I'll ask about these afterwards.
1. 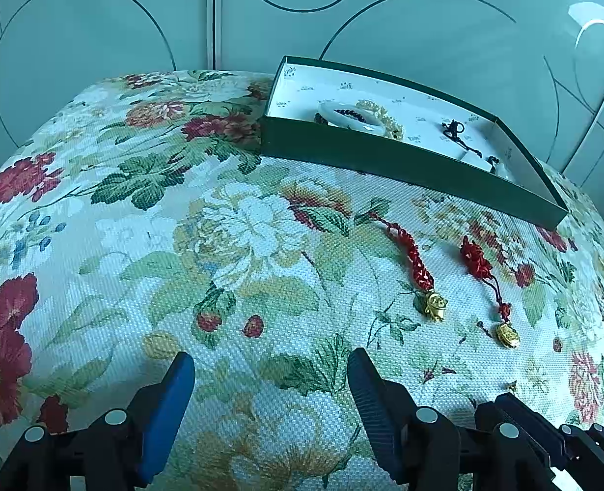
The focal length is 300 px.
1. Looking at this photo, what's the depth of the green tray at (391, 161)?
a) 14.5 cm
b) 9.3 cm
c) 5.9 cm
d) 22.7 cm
d
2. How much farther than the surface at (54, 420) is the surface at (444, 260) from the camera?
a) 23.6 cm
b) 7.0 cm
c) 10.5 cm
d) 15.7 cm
c
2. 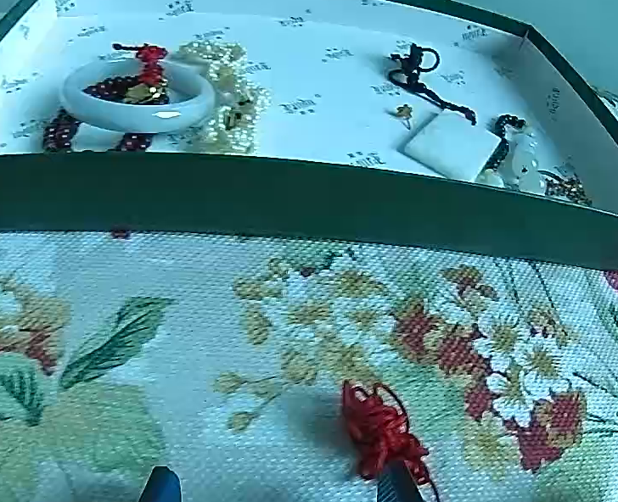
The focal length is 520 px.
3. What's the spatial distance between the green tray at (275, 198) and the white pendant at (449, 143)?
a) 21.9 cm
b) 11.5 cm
b
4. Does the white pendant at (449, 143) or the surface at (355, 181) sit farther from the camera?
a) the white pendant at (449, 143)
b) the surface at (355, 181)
a
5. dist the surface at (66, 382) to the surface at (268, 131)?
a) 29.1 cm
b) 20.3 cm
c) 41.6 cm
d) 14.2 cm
d
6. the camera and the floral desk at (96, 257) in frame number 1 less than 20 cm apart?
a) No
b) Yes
b
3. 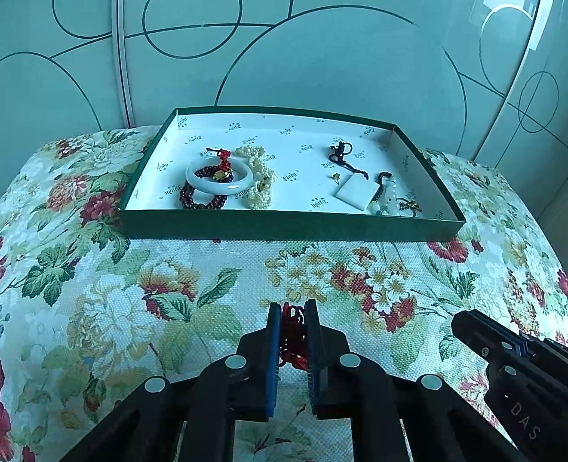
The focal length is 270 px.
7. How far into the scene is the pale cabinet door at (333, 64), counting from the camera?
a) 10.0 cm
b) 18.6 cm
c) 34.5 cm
c
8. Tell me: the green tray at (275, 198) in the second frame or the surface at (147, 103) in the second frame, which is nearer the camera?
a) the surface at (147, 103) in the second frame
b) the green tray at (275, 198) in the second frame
b
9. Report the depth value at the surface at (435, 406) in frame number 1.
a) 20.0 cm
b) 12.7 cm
b
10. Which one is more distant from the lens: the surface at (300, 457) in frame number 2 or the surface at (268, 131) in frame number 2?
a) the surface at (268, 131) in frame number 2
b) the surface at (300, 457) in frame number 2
a
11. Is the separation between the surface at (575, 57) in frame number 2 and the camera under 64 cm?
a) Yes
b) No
a
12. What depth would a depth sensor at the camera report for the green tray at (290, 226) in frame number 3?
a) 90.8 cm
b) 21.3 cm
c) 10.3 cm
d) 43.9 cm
b
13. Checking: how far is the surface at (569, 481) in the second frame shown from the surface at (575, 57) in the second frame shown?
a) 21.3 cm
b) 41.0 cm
b
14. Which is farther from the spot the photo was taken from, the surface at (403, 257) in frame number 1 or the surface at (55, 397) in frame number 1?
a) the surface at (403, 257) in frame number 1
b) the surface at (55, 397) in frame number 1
a
